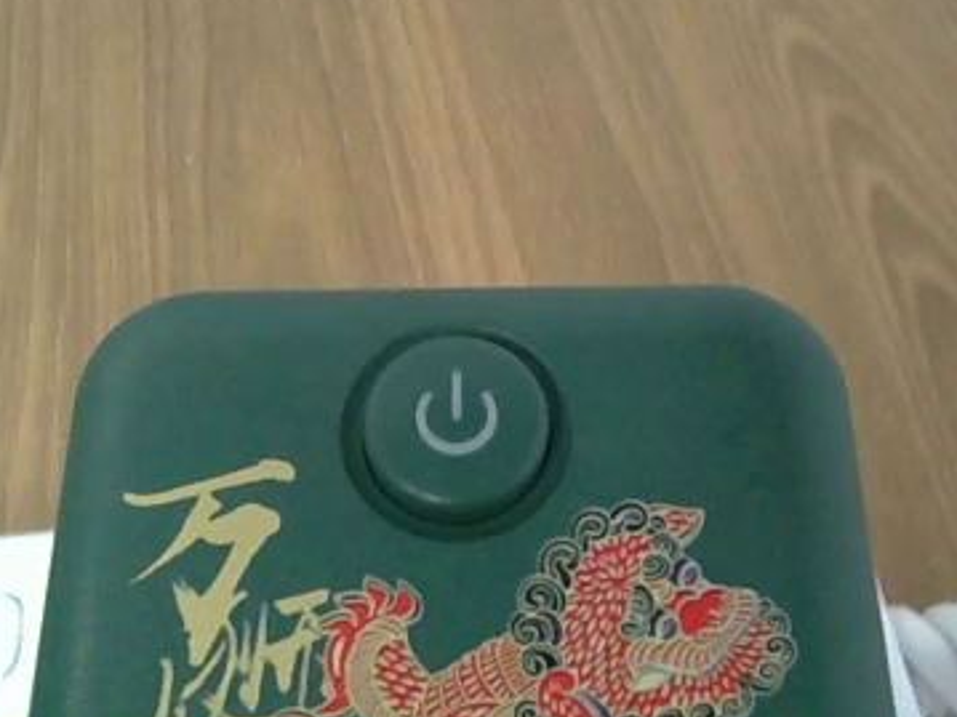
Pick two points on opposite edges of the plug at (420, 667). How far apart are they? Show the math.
Real span ≈ 5.4 cm
Edge pixels: (38, 667), (883, 667)
Span in the image = 883 - 38 = 845 px
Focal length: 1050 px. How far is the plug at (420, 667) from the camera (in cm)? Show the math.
Distance = focal length · real span / span in the image = 1050 · 5.4 / 845 = 6.7 cm
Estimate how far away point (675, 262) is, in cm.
23.4
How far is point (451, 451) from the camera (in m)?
0.068
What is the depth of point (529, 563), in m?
0.067
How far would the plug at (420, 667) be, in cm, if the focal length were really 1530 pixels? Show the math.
Distance = focal length · real span / span in the image = 1530 · 5.4 / 845 = 9.8 cm
